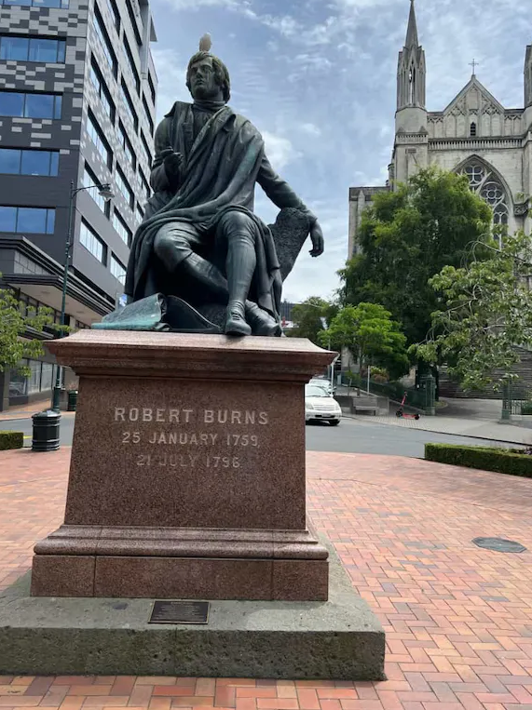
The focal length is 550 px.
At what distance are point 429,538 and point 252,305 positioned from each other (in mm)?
3697

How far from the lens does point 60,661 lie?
3.06m

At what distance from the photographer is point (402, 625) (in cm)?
394

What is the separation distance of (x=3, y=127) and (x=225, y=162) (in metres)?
35.1

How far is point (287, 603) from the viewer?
11.2 ft

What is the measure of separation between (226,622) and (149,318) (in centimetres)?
209

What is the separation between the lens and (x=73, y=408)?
27.4 meters

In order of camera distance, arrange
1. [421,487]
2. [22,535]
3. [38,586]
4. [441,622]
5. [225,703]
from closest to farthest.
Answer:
1. [225,703]
2. [38,586]
3. [441,622]
4. [22,535]
5. [421,487]

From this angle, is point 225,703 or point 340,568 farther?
point 340,568

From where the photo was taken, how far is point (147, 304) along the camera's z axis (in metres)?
4.23

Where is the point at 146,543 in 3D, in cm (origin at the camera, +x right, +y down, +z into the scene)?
(-73, 116, 345)

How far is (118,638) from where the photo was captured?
3.05m

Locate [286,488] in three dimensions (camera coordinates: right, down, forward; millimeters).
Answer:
(133, 862, 3608)

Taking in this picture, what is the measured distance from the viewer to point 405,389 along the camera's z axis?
37004 millimetres

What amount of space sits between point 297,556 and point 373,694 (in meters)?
0.82

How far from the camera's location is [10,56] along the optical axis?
1363 inches

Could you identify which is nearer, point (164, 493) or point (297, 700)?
point (297, 700)

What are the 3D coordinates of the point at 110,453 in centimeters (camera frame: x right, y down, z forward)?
(-100, 63, 359)

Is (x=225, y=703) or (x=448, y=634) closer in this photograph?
(x=225, y=703)

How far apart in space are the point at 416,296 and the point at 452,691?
1376 inches

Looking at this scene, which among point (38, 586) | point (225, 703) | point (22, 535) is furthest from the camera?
point (22, 535)

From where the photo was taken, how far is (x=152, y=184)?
510 cm

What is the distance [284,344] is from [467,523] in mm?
4781
